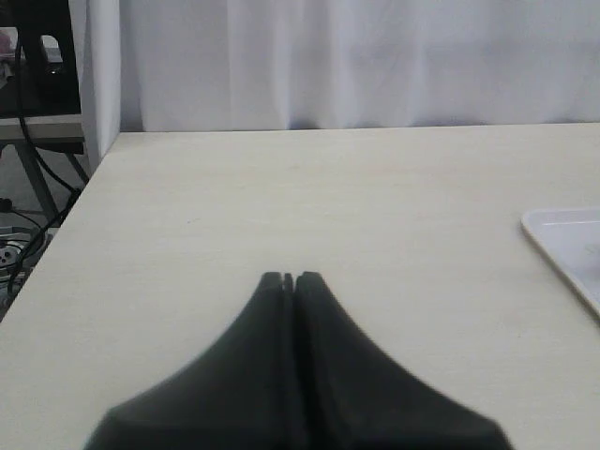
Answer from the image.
The surface at x=145, y=181 and the surface at x=505, y=284: which of them is farther from the lens?
The surface at x=145, y=181 is further.
How far off is the surface at x=366, y=301 from the surface at x=412, y=416?
My estimate is 349 mm.
distance from the surface at x=202, y=271 to the surface at x=505, y=284?
Just about 276 mm.
